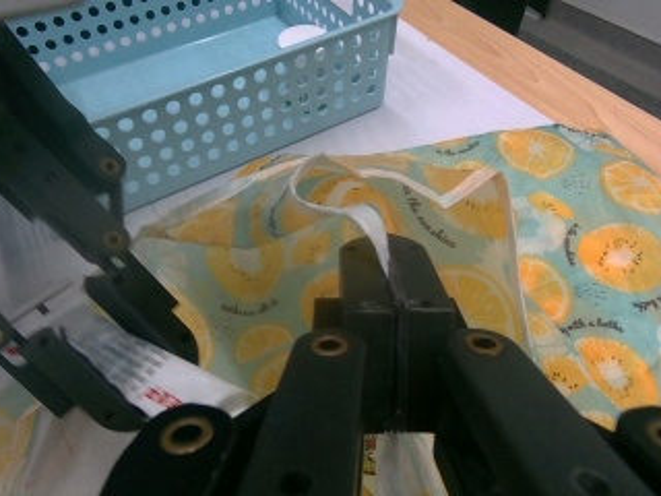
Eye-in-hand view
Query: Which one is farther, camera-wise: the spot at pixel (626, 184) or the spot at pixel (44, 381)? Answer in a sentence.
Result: The spot at pixel (626, 184) is more distant.
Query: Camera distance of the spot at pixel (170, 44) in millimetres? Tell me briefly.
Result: Roughly 440 millimetres.
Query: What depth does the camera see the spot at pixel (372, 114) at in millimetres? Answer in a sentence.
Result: The camera is 369 millimetres from the spot at pixel (372, 114).
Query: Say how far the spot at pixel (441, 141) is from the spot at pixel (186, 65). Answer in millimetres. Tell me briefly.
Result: Close to 252 millimetres.
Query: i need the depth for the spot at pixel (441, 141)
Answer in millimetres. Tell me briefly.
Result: Depth: 347 millimetres.
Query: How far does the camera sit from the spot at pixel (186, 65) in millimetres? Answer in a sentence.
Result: The spot at pixel (186, 65) sits about 426 millimetres away.
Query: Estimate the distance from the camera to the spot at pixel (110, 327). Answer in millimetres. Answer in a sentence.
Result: I'd estimate 145 millimetres.
